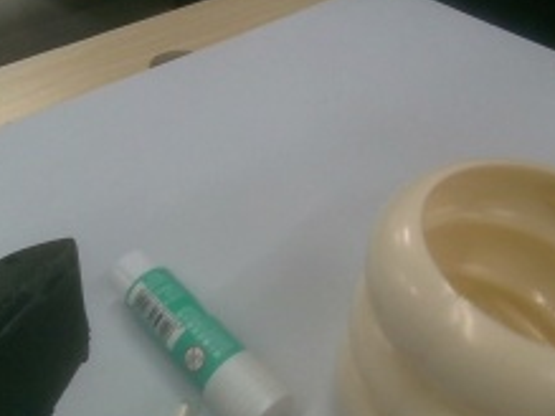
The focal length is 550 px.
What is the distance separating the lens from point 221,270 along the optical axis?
27.5cm

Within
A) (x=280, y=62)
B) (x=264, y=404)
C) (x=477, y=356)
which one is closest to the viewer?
(x=477, y=356)

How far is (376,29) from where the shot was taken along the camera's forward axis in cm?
48.5

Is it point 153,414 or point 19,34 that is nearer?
point 153,414

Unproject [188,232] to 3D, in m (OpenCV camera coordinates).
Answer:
(-0.047, 0.013, 0.291)

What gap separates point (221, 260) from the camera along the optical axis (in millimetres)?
280

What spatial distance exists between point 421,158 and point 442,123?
0.155ft

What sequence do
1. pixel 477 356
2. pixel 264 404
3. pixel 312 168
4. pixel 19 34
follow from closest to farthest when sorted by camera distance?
1. pixel 477 356
2. pixel 264 404
3. pixel 312 168
4. pixel 19 34

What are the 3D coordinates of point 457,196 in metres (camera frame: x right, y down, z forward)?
(0.065, -0.004, 0.198)

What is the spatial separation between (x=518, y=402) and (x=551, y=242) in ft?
0.28

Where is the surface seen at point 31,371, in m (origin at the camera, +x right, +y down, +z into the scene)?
(-0.033, 0.022, 0.073)

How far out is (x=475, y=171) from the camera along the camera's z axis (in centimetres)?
19.3

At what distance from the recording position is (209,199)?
1.023 feet

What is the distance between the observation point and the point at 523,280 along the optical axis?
0.711 ft

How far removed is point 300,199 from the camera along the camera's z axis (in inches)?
12.55

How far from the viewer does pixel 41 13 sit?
1.85 metres

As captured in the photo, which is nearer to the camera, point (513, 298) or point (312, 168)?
point (513, 298)

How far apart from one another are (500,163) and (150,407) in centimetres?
16.4

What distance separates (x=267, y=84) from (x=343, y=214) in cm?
13.8

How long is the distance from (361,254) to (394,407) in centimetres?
12.4

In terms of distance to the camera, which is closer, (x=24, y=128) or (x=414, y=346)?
(x=414, y=346)

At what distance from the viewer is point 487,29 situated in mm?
505

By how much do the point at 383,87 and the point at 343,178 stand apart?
115mm
